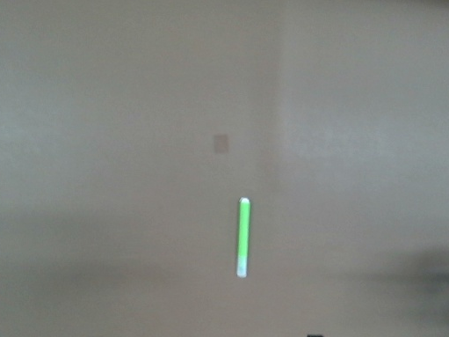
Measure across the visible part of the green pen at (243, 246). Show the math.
Real size ~ 13.8 cm
Edge pixels: (242, 277), (245, 197)
Apparent size = sqrt((245 - 242)**2 + (277 - 197)**2) = 80 px
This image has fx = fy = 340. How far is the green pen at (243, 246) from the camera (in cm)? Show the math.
Distance from the camera = focal length * real size / apparent size = 340 * 13.8 / 80 = 58.6 cm
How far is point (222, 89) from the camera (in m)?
0.551
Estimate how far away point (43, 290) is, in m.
0.573
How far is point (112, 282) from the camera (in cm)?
57.8
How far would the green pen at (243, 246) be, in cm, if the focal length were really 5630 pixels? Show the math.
Distance from the camera = focal length * real size / apparent size = 5630 * 13.8 / 80 = 971.2 cm
